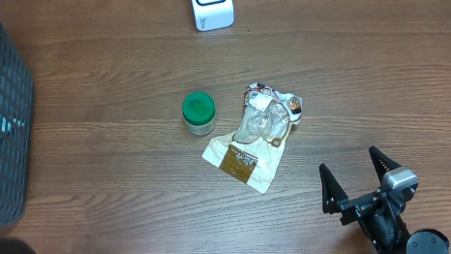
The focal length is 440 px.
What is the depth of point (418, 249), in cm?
59.0
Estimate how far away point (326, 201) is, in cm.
72.7
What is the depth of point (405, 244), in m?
0.598
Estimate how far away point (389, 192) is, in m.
0.740
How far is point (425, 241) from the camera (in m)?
0.594
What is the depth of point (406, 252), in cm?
58.9
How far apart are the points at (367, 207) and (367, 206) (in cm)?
0.8
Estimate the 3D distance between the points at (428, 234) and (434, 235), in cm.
0.8
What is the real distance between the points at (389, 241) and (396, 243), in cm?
2.7
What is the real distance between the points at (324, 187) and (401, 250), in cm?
16.0
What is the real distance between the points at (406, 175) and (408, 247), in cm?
14.7
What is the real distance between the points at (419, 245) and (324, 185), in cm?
17.9
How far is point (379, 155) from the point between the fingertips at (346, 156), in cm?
5.3
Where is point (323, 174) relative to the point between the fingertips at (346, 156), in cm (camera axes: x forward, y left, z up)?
-1.5, 4.3, -2.9
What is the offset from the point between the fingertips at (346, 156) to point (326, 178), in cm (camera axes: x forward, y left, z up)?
-2.8, 4.1, -3.4
